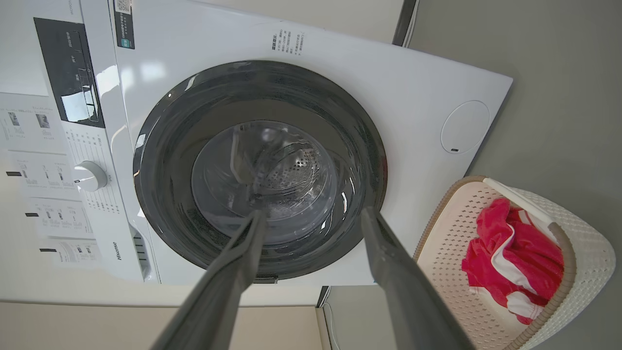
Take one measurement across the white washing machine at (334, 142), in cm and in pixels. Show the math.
True span ≈ 87.9 cm
Edges: (67, 141), (479, 144)
Apparent span = √((479 - 67)² + (144 - 141)²) = 412 px
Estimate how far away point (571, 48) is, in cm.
38.5
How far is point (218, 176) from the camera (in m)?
0.536
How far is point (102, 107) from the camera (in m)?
0.428
